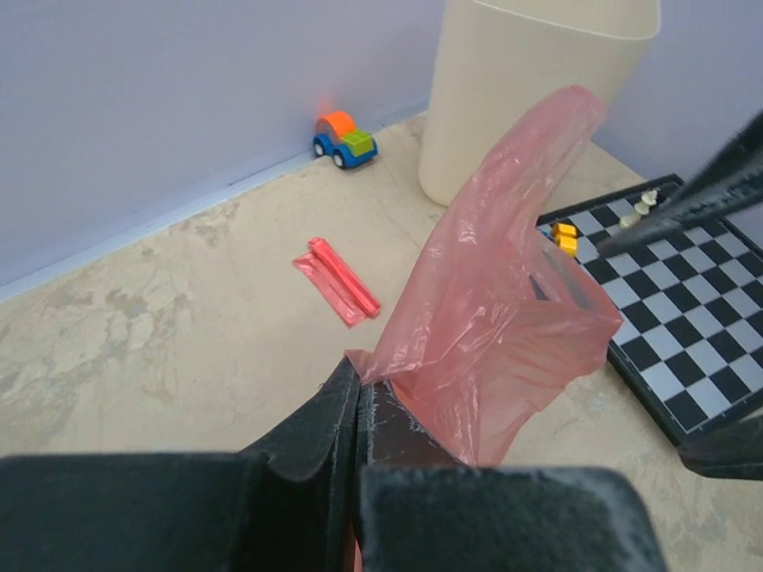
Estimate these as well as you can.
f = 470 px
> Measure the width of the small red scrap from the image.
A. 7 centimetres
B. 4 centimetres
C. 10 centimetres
B
